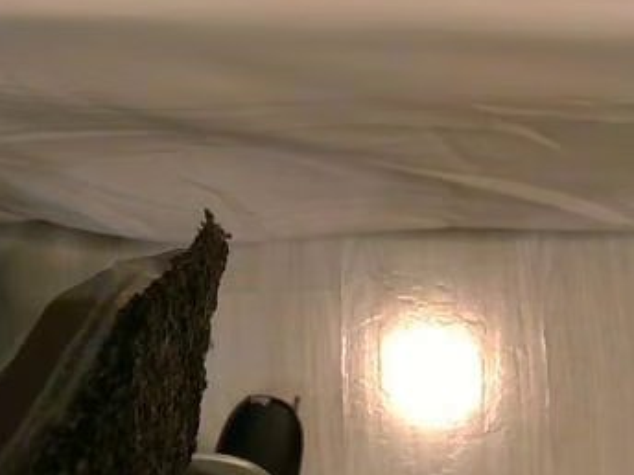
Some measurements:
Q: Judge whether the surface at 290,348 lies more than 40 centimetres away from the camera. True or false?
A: True
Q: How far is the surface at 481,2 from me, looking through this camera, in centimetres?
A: About 22.7 centimetres.
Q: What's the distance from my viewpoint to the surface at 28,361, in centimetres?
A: Roughly 7.4 centimetres.
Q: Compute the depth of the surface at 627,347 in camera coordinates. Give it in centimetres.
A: I'd estimate 68.3 centimetres.
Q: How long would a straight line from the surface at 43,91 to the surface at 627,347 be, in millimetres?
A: They're about 593 millimetres apart.
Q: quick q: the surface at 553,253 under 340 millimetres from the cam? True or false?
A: False
